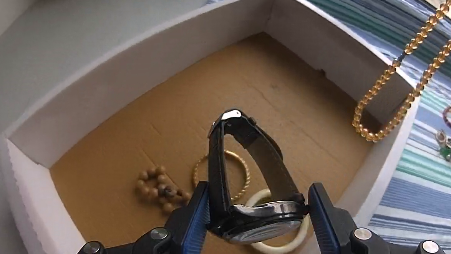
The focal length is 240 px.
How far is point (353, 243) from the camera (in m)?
0.068
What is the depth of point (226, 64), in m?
0.373
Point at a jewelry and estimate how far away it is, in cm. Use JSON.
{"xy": [245, 167], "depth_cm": 28.1}
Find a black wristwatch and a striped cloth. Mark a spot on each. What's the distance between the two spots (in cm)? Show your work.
Black wristwatch: at (241, 224), depth: about 8.5 cm
Striped cloth: at (424, 198), depth: about 32.1 cm
Difference in the image plane: about 30.1 cm
Depth difference = 32.1 - 8.5 = 23.6 cm
Total distance = sqrt(difference in the image plane^2 + depth difference^2) = sqrt(30.1^2 + 23.6^2) = 38.2 cm
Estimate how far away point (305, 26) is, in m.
0.373
